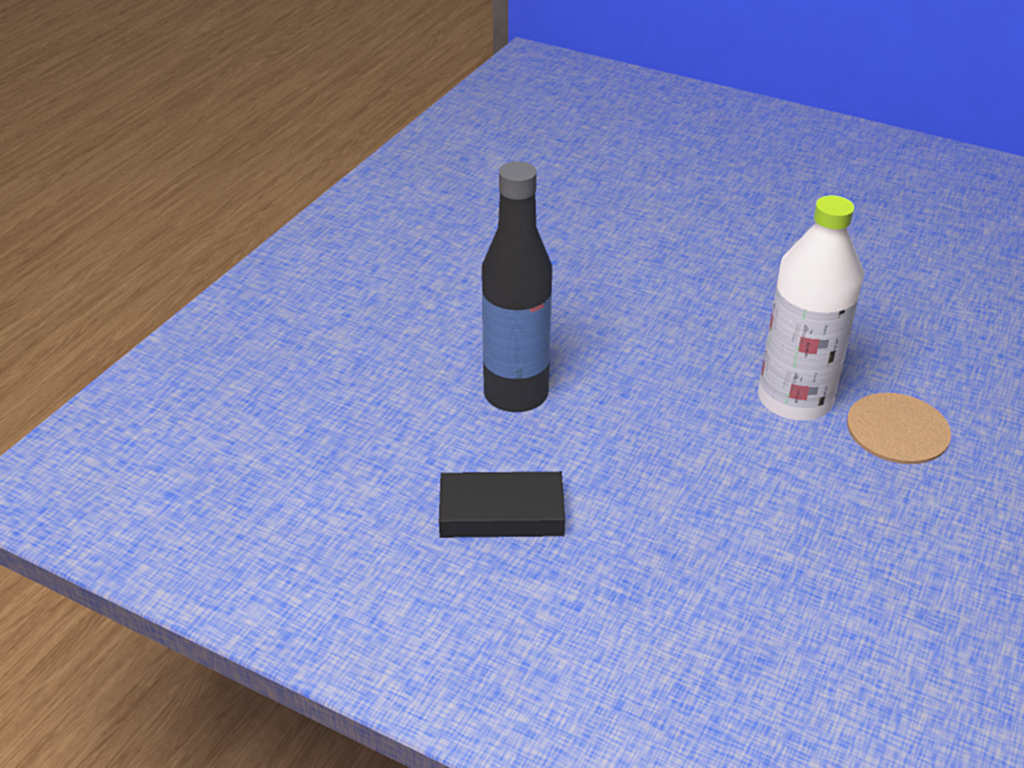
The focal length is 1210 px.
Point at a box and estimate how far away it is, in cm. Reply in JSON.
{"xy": [501, 504], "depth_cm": 97.5}
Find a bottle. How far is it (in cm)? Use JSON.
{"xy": [812, 316], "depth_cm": 100.9}
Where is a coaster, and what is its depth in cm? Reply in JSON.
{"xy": [898, 428], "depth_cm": 107.0}
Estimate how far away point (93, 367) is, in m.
2.09
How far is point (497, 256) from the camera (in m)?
1.00
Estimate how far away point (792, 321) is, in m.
1.02
